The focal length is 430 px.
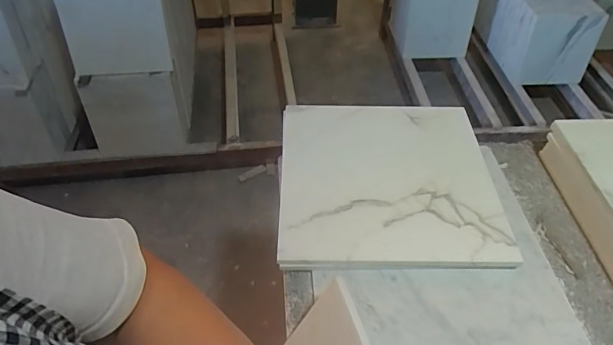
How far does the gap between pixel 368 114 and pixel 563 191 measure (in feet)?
1.015

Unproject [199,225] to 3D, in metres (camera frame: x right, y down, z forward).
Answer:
(-0.396, 0.195, 1.573)

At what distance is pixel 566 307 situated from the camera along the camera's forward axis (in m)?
0.508

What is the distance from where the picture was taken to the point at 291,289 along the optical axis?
0.528 m

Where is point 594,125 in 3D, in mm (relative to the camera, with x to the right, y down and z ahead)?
(413, -67, 612)

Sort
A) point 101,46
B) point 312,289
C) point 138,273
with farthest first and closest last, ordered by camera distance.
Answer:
point 101,46, point 312,289, point 138,273

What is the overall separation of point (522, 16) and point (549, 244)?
4.758 ft

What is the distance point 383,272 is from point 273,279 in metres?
0.920

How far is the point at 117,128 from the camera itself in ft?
4.789

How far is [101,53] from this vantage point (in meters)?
1.429

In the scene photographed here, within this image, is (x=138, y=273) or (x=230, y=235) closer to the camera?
(x=138, y=273)

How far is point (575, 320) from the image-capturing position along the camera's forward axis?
49.5 cm

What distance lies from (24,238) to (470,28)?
1902 millimetres

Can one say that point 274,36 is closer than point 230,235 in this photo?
No

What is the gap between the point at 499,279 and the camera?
0.523 metres

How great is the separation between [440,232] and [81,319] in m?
0.420

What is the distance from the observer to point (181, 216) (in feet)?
5.198

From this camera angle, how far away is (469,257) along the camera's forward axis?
529 millimetres

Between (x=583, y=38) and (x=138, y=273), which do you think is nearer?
(x=138, y=273)

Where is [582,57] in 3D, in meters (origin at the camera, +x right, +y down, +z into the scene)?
(1.076, -0.448, 1.662)

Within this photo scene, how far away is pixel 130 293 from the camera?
298mm

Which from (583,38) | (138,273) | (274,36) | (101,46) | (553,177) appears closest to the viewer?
(138,273)

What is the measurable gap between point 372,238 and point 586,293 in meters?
0.268
